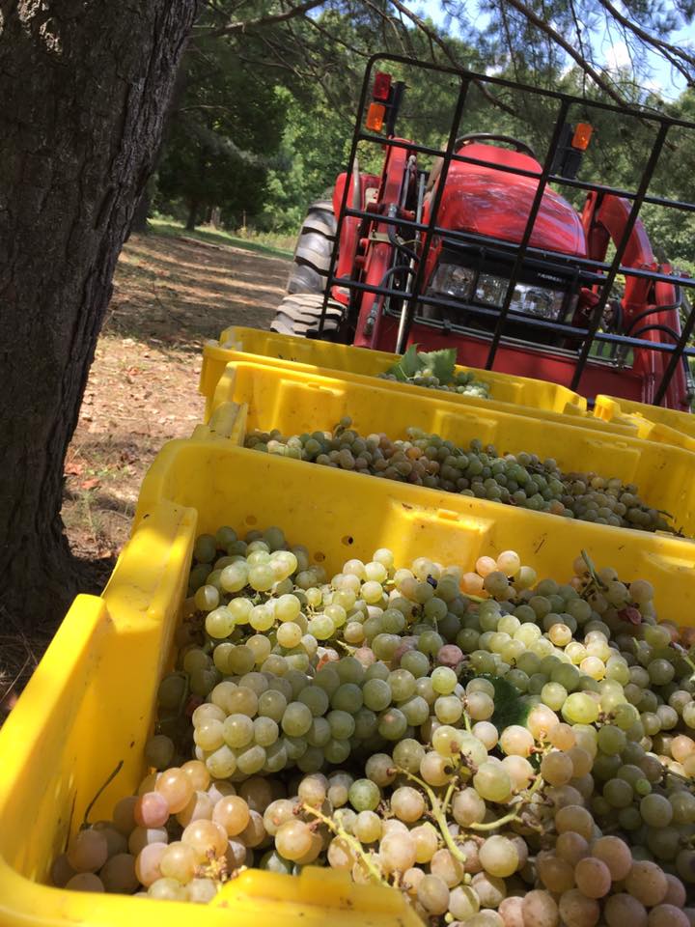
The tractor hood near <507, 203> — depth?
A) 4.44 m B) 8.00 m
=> A)
